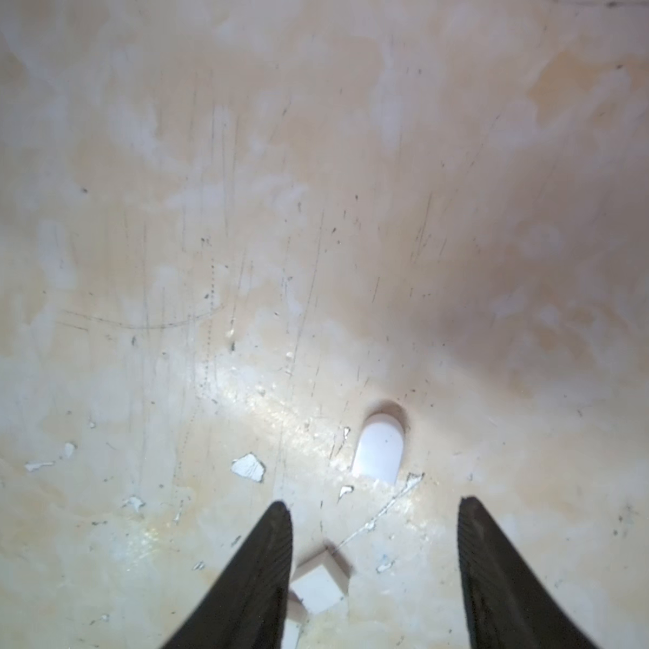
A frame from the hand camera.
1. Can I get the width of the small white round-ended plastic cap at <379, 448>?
roughly 0.7 inches
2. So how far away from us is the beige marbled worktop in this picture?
roughly 4.6 inches
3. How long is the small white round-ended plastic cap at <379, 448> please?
roughly 0.9 inches
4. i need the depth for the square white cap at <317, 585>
roughly 5.7 inches
